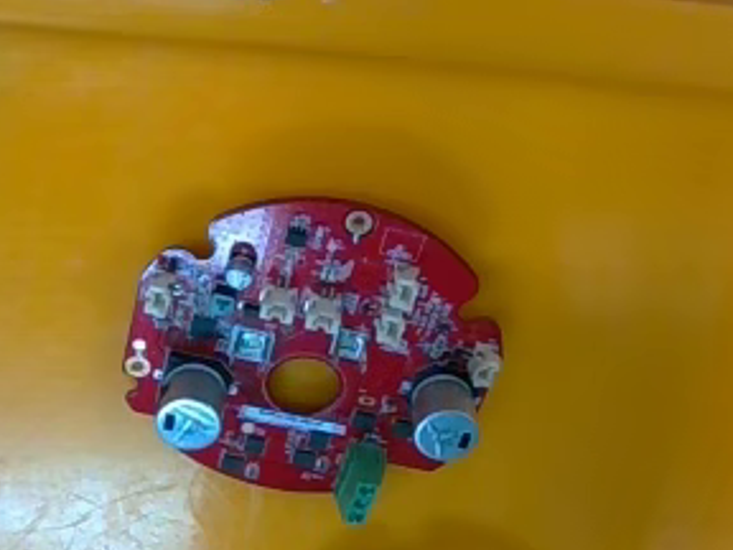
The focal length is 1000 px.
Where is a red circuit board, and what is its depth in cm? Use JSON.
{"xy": [339, 278], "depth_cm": 23.9}
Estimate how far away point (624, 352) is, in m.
0.266
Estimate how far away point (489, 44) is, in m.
0.169
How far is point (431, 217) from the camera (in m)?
0.249
